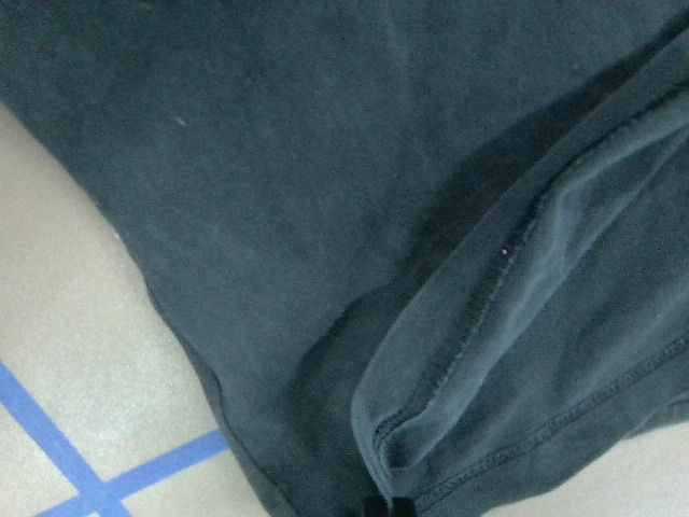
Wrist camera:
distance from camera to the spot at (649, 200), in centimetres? 17.4 cm
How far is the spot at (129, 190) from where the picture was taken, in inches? 5.7 in
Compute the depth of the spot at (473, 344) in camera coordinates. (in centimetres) 16.2 cm
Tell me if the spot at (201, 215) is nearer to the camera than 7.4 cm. No
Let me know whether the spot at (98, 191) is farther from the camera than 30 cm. No
